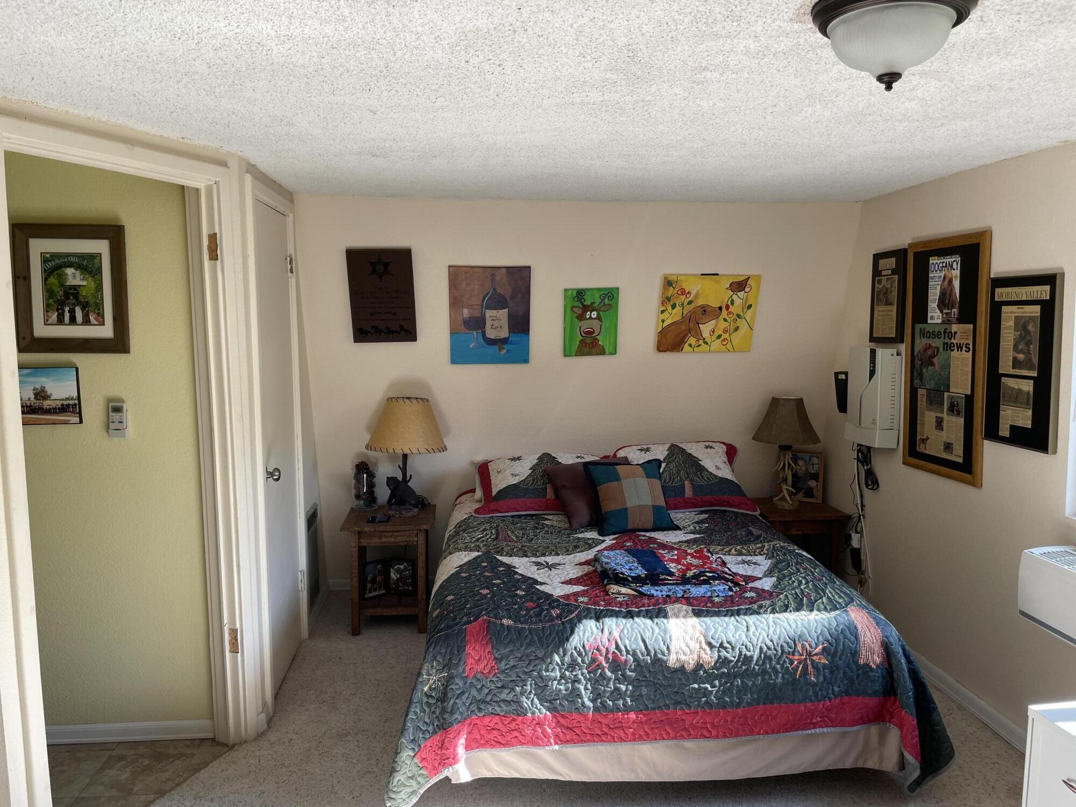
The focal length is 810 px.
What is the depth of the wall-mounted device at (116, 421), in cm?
281.6
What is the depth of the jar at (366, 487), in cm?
424.8
